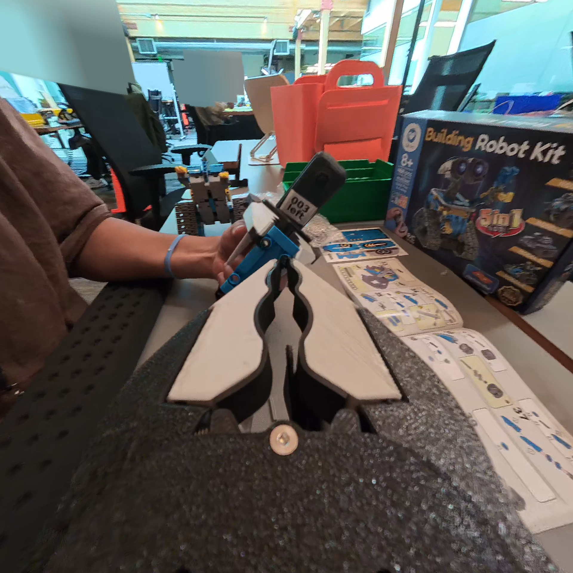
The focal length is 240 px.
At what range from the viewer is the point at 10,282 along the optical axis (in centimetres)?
24.6

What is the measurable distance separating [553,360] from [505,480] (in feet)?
0.599

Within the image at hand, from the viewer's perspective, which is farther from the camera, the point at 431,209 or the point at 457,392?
the point at 431,209

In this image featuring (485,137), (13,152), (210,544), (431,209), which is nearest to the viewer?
(210,544)

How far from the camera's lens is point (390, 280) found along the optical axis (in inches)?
16.21

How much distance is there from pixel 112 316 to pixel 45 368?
0.085m

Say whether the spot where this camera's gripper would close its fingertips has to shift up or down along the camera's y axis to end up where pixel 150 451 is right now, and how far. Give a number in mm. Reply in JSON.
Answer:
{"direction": "down", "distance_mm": 52}

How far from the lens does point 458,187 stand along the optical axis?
14.99 inches

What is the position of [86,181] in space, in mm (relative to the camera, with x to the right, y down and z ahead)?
(-2637, -1387, 3178)

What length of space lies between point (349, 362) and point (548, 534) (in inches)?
10.07

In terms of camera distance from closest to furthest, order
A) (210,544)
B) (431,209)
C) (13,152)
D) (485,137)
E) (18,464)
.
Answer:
(210,544)
(18,464)
(13,152)
(485,137)
(431,209)

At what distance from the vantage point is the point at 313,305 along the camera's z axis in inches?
3.81

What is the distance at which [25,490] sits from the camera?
181 mm

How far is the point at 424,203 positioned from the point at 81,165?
4.657 meters

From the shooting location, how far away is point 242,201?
1.646ft

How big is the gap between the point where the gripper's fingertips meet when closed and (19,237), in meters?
0.304

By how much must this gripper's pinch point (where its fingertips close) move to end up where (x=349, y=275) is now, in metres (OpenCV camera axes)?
(0.112, -0.005, 0.276)

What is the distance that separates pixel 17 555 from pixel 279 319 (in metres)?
0.283

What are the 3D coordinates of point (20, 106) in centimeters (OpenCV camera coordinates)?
(-276.3, -186.2, 249.3)

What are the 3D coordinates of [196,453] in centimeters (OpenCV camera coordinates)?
(-1.8, 3.4, 4.9)

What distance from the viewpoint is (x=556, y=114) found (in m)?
1.621

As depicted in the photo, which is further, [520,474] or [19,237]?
[19,237]

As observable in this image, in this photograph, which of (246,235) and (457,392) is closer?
(246,235)

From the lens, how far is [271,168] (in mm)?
1053

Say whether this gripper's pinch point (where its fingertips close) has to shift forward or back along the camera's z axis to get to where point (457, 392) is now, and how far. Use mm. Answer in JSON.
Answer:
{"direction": "forward", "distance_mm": 101}

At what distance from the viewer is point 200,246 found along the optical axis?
35.7 cm
